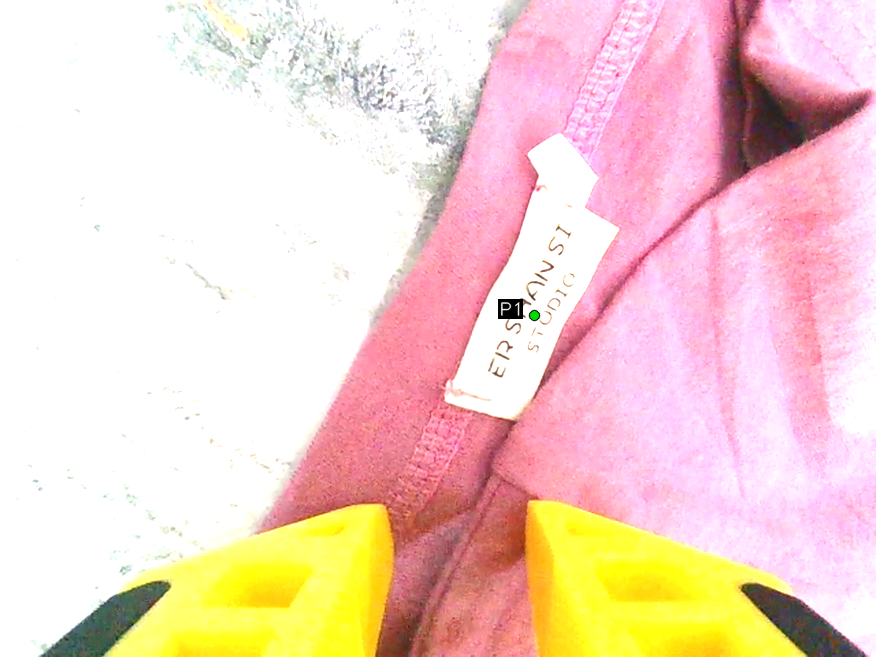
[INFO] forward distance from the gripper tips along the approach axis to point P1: 1.8 cm.
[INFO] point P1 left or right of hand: Right.
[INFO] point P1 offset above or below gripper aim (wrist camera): Up: 3.3 cm.
